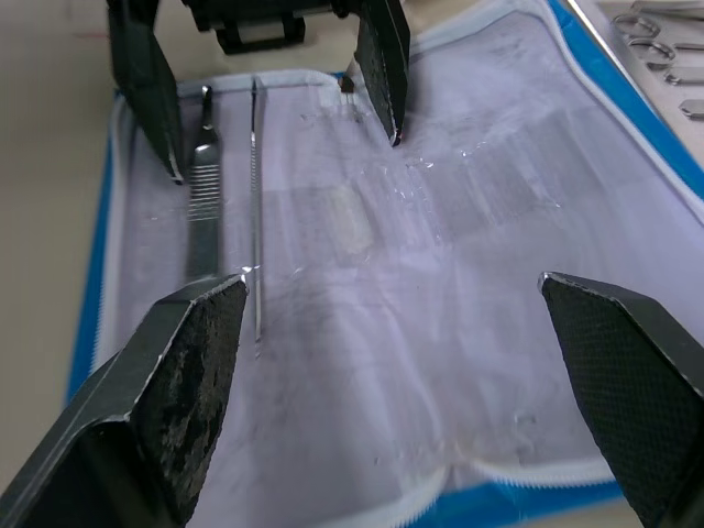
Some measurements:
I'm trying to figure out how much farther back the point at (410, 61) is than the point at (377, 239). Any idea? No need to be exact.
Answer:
0.05 m
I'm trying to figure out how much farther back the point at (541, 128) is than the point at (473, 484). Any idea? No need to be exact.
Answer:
0.06 m
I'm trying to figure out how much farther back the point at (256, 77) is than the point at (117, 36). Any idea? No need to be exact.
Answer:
0.03 m
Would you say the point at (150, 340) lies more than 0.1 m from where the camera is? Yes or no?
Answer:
no
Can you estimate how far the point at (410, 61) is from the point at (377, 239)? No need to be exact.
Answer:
0.09 m
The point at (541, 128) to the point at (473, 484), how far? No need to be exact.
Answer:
0.12 m
